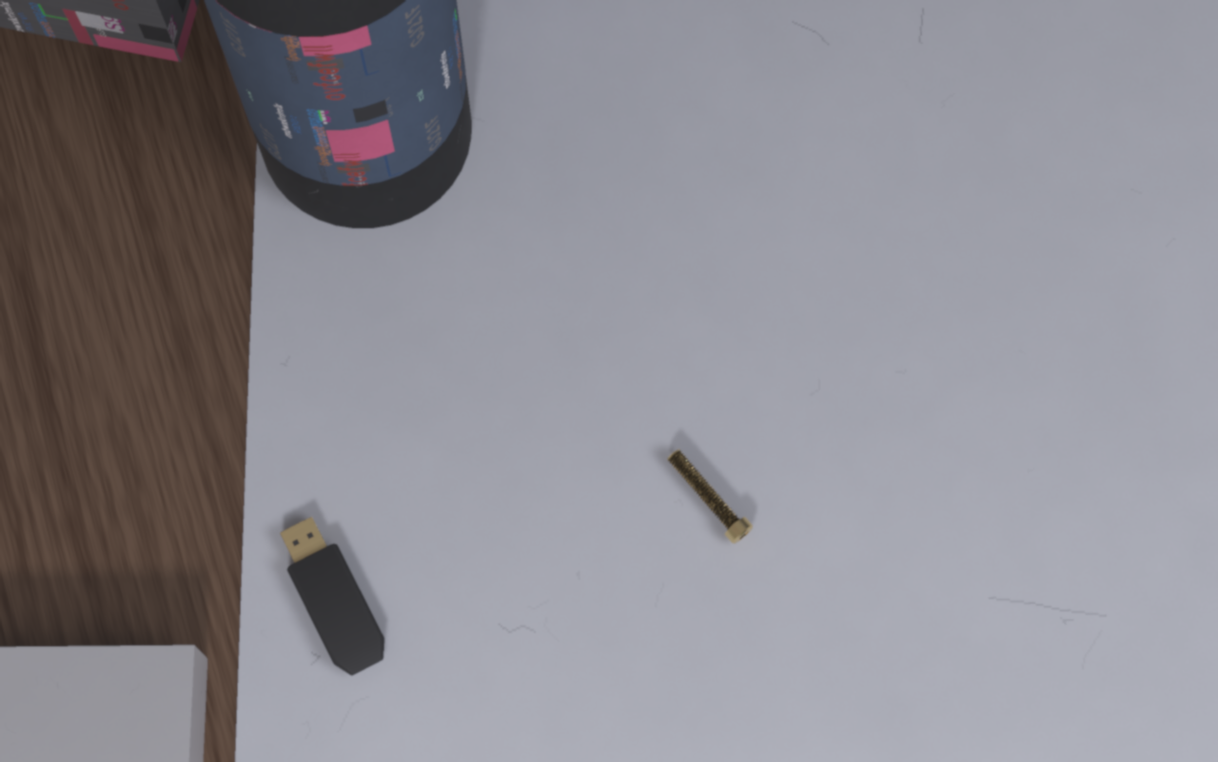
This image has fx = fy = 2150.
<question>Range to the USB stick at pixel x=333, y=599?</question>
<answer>about 709 millimetres</answer>
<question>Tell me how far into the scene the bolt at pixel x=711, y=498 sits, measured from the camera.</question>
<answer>about 721 millimetres</answer>
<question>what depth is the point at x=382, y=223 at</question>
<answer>about 754 millimetres</answer>
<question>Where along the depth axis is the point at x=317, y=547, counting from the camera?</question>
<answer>about 716 millimetres</answer>
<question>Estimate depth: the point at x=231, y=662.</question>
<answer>about 712 millimetres</answer>
